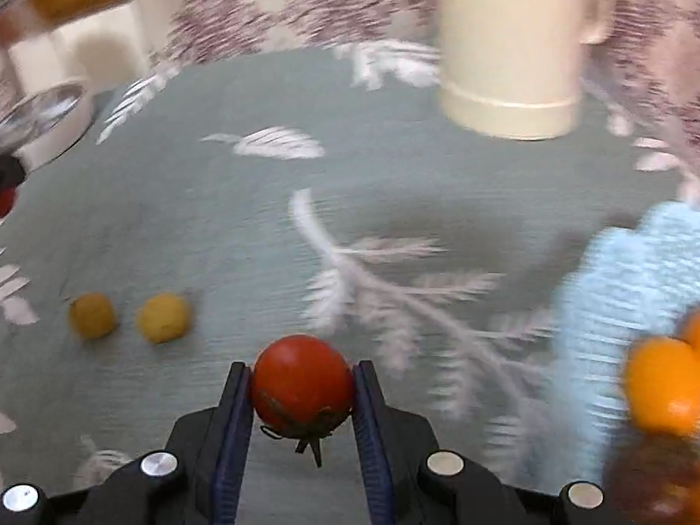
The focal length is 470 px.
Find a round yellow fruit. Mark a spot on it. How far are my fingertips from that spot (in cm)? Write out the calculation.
Where the fingertips would meet: pixel (306, 384), depth ≈ 12.9 cm
Round yellow fruit: pixel (164, 316), depth ≈ 22.7 cm
Ahead = object depth - fingertip depth = 22.7 - 12.9 = 9.8 cm
Right of the fingertips ≈ -7.0 cm
Down from the fingertips ≈ -0.6 cm
Straight-line distance = √(ahead² + right² + down²) = √(9.8² + (-7.0)² + (-0.6)²) = 12.1 cm
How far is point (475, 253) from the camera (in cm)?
24.0
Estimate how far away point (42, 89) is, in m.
0.42
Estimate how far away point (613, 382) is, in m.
0.16
